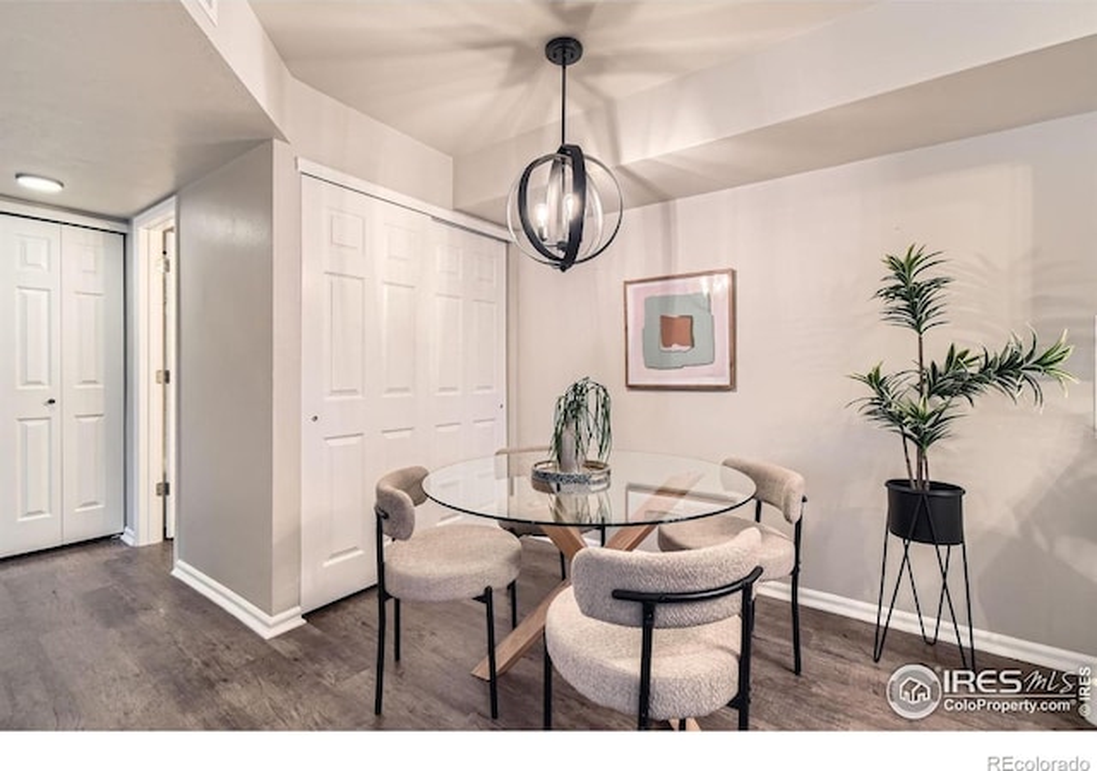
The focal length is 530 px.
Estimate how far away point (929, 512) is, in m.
1.96
